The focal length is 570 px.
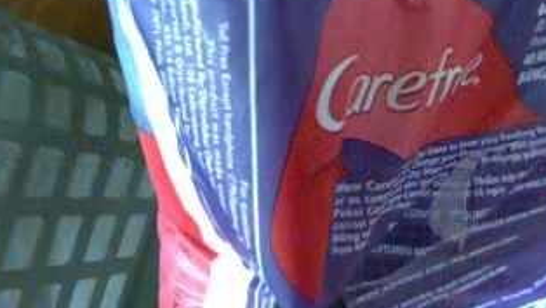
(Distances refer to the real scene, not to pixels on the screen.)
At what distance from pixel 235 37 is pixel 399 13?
2.4 centimetres

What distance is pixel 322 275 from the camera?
0.083 metres

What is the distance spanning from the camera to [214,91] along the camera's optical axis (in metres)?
0.075

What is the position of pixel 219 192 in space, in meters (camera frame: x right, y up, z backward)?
(-0.007, -0.005, -0.082)

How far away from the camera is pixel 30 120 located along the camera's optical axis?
25.6 cm

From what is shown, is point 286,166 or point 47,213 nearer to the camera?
point 286,166

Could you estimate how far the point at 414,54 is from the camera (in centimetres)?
8.0

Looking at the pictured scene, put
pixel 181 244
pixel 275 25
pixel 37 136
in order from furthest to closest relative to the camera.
pixel 37 136, pixel 181 244, pixel 275 25

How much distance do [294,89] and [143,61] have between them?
0.072 ft

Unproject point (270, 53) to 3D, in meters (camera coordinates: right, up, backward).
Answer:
(0.000, 0.013, -0.071)

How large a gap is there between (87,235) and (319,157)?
0.250 m

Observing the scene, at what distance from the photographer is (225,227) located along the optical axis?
0.085m

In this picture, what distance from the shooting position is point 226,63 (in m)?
0.073

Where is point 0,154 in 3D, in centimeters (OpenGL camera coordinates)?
(-11.5, 0.0, -24.8)

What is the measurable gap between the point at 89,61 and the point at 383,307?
0.238m

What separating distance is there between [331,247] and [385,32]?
32mm

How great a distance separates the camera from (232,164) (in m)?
0.078

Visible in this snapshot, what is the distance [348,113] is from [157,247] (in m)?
0.300

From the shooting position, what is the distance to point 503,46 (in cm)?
8.7

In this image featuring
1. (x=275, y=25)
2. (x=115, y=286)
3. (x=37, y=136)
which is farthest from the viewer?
(x=115, y=286)

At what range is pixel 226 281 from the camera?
0.307 ft

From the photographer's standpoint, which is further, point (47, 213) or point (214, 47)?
point (47, 213)
